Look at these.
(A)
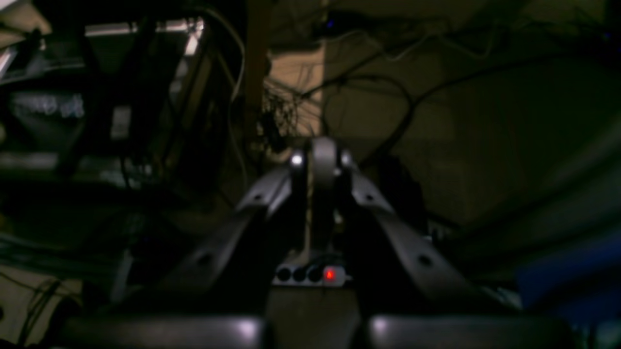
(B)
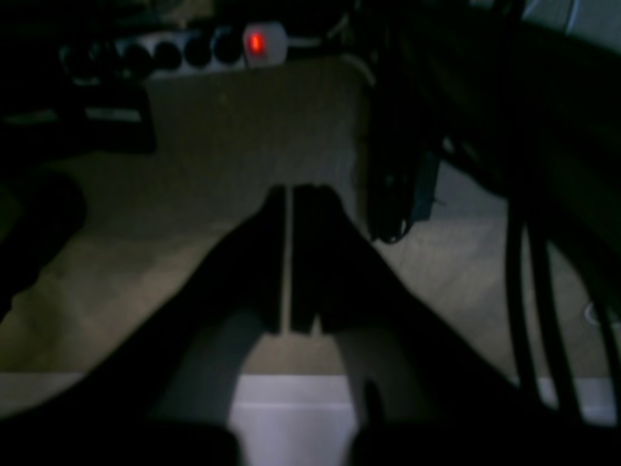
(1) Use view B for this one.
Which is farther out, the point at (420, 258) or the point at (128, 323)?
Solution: the point at (128, 323)
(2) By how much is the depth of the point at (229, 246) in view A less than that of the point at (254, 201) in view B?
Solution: 63.4 centimetres
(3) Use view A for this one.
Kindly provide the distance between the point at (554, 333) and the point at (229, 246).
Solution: 6.4 centimetres
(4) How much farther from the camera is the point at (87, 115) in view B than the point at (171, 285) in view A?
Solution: 51.5 centimetres
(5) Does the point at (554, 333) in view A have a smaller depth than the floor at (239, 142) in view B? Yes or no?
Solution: yes
